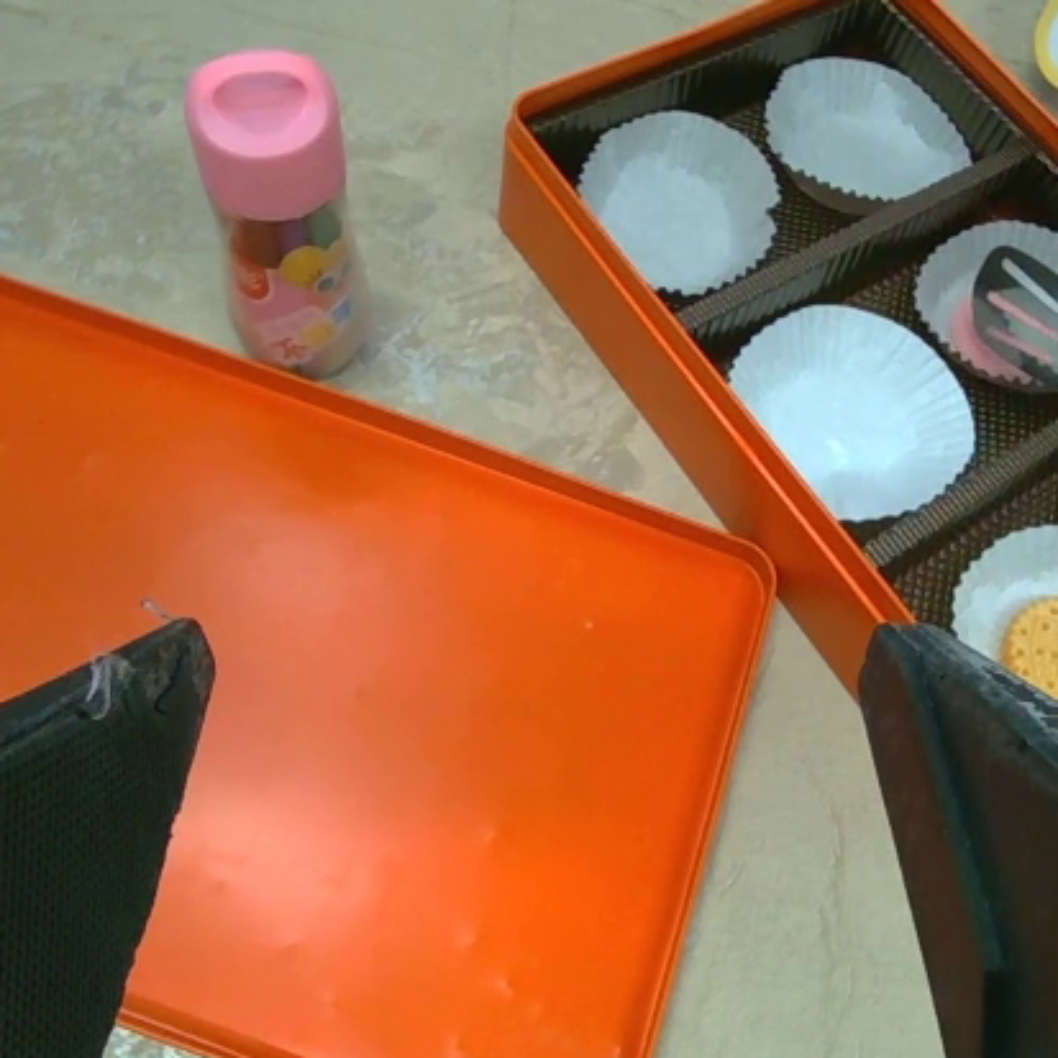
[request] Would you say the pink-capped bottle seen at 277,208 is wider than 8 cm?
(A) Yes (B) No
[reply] B
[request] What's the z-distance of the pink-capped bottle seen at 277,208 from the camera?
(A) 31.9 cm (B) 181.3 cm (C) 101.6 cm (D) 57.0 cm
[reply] A
